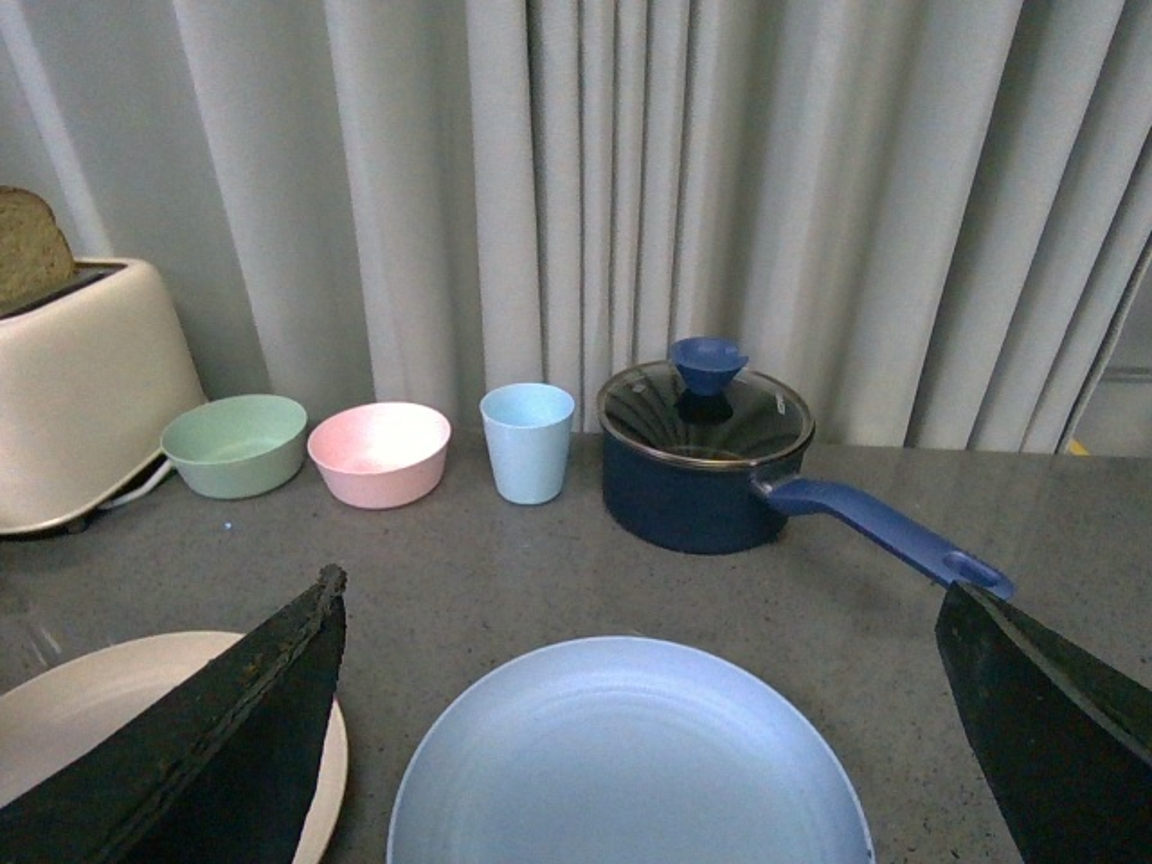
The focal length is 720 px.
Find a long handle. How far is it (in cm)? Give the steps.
Position in the image: (798, 495)
Opposite edges: (778, 482), (1014, 588)
Span in pixels = √((1014 − 778)² + (588 − 482)²) = 259 px
Physical span ≈ 15.7 cm
Depth = focal length × physical span ÷ span in pixels = 720 × 15.7 ÷ 259 = 43.6 cm
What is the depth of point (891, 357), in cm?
64.2
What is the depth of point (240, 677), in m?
0.076
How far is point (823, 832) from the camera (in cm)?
33.8
